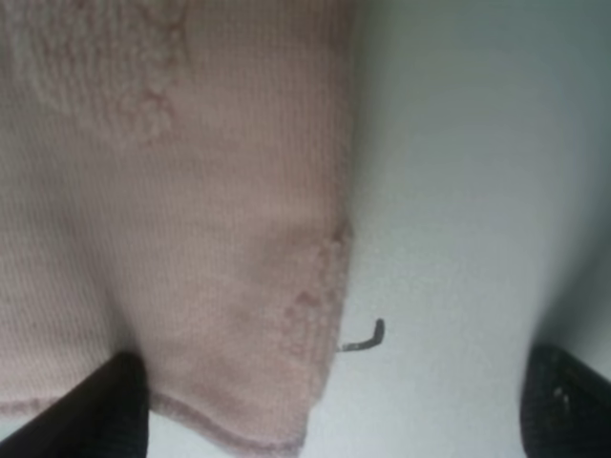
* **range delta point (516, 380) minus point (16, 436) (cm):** 3.9
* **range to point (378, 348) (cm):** 12.4
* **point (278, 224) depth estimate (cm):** 10.5
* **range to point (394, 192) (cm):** 10.7
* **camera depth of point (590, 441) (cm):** 9.6
